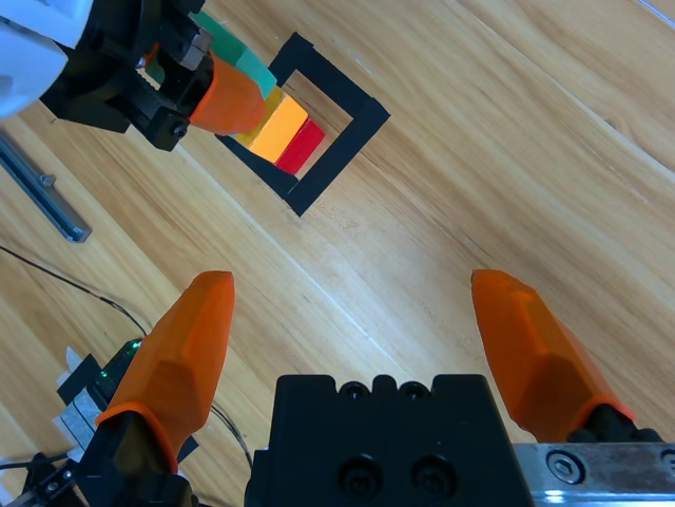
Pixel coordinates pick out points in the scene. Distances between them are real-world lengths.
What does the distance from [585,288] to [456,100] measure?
0.516ft

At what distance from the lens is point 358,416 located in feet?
0.25

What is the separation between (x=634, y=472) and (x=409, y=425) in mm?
40

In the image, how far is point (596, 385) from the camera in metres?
0.09

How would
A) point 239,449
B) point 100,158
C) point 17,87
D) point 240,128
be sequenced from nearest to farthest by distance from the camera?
point 17,87 → point 240,128 → point 239,449 → point 100,158

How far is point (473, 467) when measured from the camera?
6.6 cm

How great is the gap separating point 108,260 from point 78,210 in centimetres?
5.5

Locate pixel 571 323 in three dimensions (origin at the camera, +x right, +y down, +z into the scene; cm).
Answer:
(15.9, 4.2, 28.0)

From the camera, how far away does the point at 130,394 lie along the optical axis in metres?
0.08

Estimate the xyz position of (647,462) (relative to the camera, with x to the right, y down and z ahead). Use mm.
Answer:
(56, 36, 73)

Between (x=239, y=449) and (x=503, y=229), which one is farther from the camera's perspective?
(x=239, y=449)

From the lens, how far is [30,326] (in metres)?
0.39

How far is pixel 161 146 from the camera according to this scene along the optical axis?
0.15 m

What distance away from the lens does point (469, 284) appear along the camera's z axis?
0.29 metres

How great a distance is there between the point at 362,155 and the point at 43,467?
41.0 centimetres

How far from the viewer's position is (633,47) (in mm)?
264

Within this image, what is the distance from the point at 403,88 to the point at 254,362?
0.24m

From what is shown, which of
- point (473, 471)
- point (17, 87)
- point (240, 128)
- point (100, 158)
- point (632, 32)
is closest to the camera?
point (473, 471)

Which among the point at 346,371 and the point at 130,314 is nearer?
the point at 346,371

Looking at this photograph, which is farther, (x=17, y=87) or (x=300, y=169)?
(x=300, y=169)

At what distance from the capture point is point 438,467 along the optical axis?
2.67 inches

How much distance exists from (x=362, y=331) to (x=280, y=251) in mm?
89

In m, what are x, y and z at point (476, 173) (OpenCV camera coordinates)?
(0.098, -0.062, 0.291)
